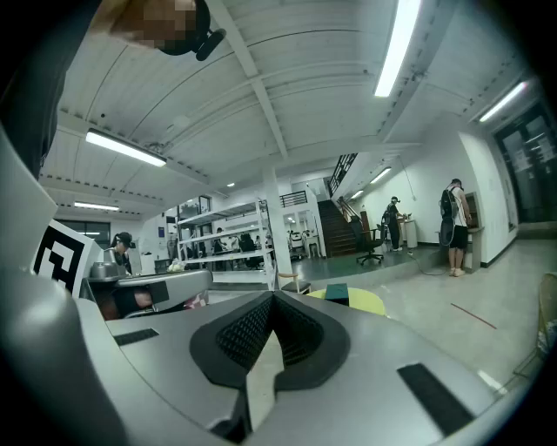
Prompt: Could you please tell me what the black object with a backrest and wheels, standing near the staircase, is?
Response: It is a black office chair.

Prompt: depth from camera for the spot at pixel (x=337, y=295)
Response: Estimated at 2.3 feet.

Prompt: I need to know which of the spot at (x=352, y=271) and the yellow table at pixel (x=365, y=302) is farther from the camera.
Response: The spot at (x=352, y=271) sits farther back.

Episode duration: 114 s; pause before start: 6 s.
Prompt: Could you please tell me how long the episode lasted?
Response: 114 seconds

Prompt: The spot at pixel (x=337, y=295) from the yellow table at pixel (x=365, y=302), distance?
Response: Estimated: 0.7 feet.

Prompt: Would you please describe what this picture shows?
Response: A wide-angle view from a gripper shows a bright indoor workspace with white walls, long ceiling lights, shelving, a staircase and several people.

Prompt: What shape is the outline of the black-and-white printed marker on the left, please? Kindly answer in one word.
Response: Square

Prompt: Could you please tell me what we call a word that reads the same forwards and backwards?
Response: A palindrome

